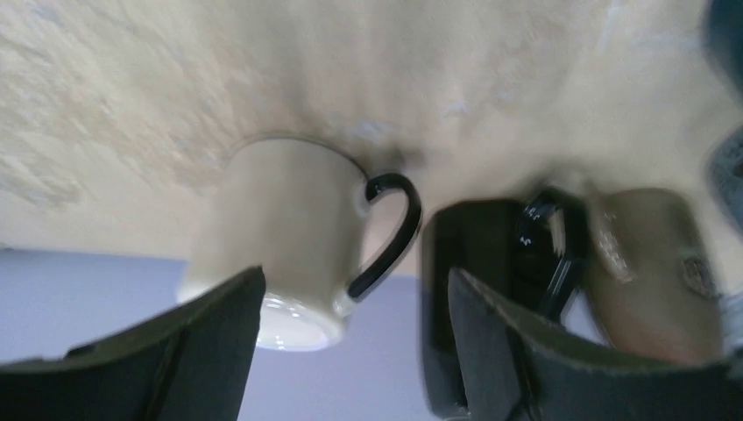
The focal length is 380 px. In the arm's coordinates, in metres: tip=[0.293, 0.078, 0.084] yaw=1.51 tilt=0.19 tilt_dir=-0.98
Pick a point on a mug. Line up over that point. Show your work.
Mug: pixel (285, 224)
Where the gripper would land: (383, 142)
Error right in the image ≈ -0.038 m
Error up in the image ≈ -0.007 m
Image right, in the arm's axes = (cos(yaw), sin(yaw)) = (cos(1.51), sin(1.51)) = (0.061, 0.998)
Image up, in the arm's axes = (-sin(yaw), cos(yaw)) = (-0.998, 0.061)
Move = error right * image right + error up * image up = -0.038 * (0.061, 0.998) + (-0.007) * (-0.998, 0.061) = (0.005, -0.038) m
Goal = tip + move = (0.293, 0.078) + (0.005, -0.038) = (0.298, 0.040) m
Length of the move = sqrt(0.005^2 + (-0.038)^2) = 0.038 m
Lined up to begin with (within 0.02 m)? 0.038 >= 0.02, so no
